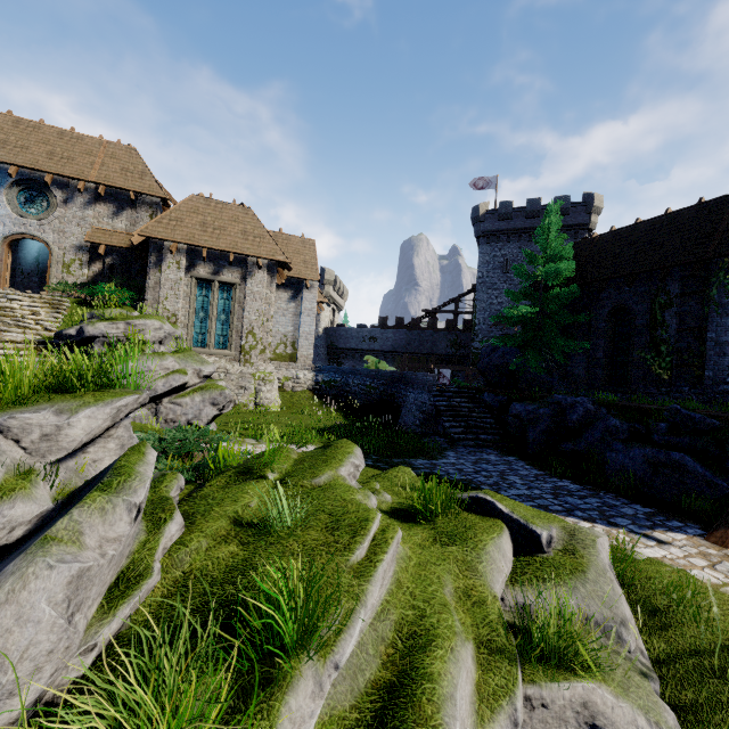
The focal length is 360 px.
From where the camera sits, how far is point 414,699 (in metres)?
2.86

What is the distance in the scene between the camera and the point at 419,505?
18.3 ft

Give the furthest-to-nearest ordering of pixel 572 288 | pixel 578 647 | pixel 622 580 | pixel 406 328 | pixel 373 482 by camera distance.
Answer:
pixel 406 328 > pixel 572 288 > pixel 373 482 > pixel 622 580 > pixel 578 647

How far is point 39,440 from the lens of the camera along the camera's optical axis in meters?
4.50

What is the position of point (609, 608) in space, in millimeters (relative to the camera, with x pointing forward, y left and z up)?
(4441, -2991, -2977)

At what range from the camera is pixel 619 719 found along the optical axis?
134 inches

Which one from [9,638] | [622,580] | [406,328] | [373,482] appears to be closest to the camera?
[9,638]

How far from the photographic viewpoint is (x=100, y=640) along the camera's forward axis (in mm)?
2932

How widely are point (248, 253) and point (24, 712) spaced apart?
18.4 m

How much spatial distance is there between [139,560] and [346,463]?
3.31 meters

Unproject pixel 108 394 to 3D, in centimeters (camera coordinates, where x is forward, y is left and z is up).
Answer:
(548, 384, -45)

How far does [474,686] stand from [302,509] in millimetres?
2546

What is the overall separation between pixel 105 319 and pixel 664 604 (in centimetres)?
1598

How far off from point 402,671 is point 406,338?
3999cm

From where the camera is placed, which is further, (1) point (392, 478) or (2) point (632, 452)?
(2) point (632, 452)

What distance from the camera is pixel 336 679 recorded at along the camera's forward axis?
9.90 ft

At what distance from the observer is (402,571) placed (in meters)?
4.24

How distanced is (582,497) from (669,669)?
448 cm

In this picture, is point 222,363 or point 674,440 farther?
point 222,363

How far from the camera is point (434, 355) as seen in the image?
38.4 metres

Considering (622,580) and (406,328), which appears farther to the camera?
(406,328)

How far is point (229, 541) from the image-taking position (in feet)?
13.8

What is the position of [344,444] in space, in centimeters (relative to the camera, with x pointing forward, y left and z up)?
(711, 39, -157)
